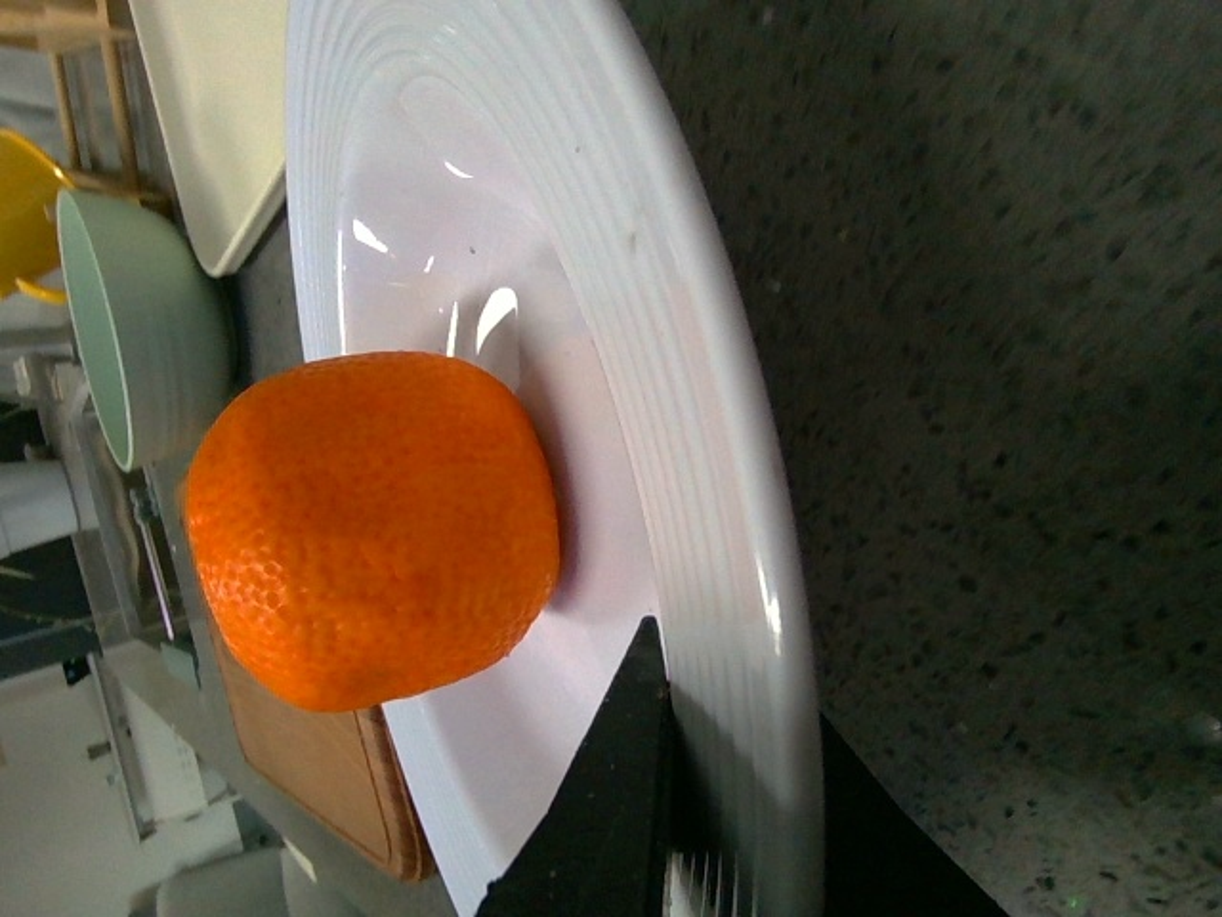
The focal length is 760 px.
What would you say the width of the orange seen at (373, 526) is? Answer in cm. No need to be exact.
That'd be about 7 cm.
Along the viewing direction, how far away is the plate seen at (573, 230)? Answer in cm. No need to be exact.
It's about 7 cm away.
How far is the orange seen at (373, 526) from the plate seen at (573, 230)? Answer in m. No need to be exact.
Roughly 0.07 m.
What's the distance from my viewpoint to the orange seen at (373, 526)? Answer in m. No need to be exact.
0.13 m or so.
